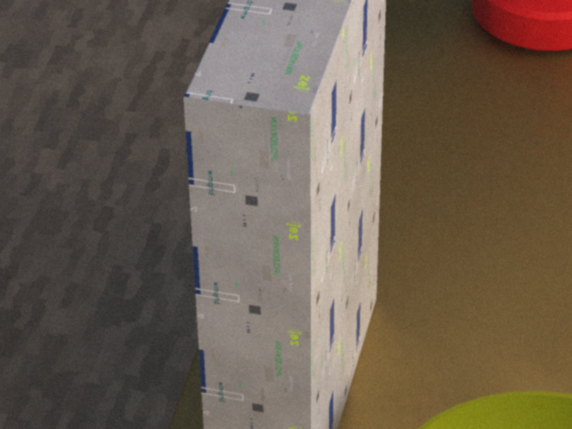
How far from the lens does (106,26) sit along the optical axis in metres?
2.961

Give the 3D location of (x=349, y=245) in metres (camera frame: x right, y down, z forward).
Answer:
(0.035, 0.017, 1.003)

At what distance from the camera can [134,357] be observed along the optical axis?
2.400 metres

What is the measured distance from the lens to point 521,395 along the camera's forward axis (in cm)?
99.7

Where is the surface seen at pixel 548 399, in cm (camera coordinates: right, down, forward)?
(14.5, 10.2, 99.8)

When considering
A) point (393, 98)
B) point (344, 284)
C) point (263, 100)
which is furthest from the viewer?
point (393, 98)

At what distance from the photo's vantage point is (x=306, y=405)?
95.6cm

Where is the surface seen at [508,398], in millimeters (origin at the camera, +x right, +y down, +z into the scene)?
(123, 101, 997)

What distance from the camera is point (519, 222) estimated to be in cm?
120.0

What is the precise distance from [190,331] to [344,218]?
4.867ft

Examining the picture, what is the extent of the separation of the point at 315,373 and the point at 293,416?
1.18 inches

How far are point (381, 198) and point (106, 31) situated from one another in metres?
1.790

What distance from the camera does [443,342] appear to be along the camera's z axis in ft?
3.668

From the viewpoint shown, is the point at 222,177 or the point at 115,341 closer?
the point at 222,177

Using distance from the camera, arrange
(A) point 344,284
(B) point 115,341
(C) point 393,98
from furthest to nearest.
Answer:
(B) point 115,341 > (C) point 393,98 > (A) point 344,284

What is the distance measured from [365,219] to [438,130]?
0.790ft

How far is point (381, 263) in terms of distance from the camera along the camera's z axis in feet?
3.846

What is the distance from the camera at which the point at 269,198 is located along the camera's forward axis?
0.865 m

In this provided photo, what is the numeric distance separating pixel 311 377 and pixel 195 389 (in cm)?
16.5

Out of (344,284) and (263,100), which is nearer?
(263,100)

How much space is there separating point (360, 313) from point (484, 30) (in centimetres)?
35.5

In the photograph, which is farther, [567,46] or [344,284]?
[567,46]

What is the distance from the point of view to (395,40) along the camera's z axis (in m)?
1.353
